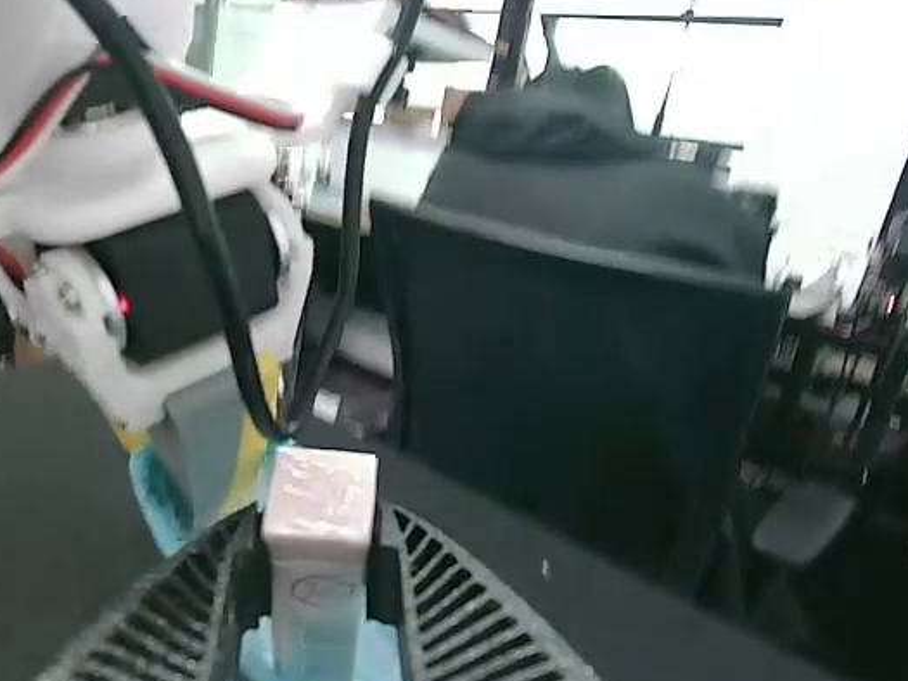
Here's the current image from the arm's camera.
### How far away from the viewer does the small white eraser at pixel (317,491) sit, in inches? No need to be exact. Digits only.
5

